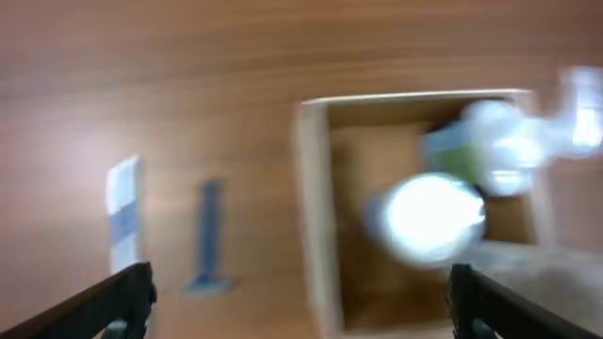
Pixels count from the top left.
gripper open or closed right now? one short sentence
The gripper is open.
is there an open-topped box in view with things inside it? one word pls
Yes
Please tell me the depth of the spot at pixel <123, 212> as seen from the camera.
313 mm
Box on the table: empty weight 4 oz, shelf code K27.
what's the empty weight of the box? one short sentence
The box weighs 4 oz empty.
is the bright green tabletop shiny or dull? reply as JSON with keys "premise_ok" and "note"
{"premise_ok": false, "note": "The tabletop is brown, not bright green."}
